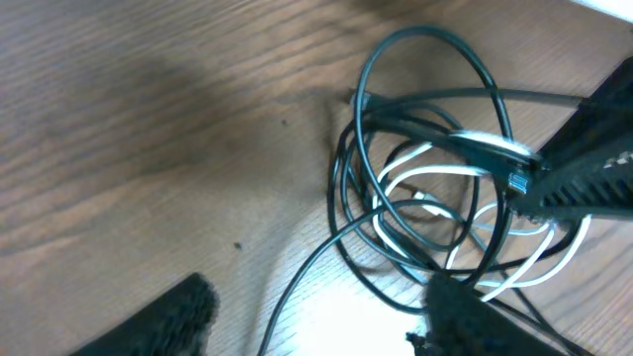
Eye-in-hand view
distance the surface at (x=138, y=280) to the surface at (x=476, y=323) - 0.220 m
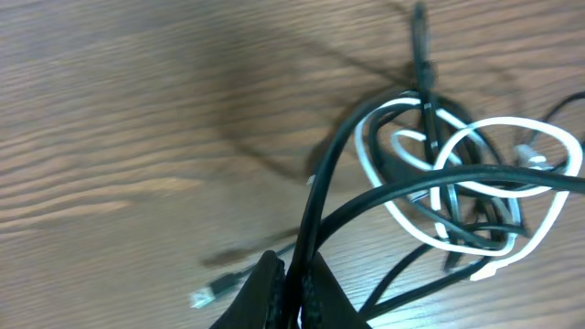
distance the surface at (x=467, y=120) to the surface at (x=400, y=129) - 0.055 m
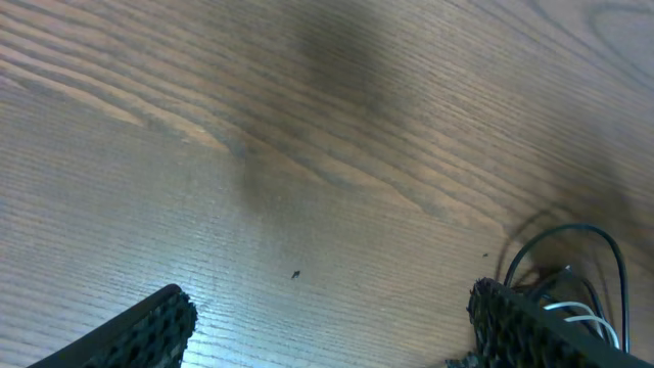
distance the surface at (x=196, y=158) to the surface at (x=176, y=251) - 0.066 m
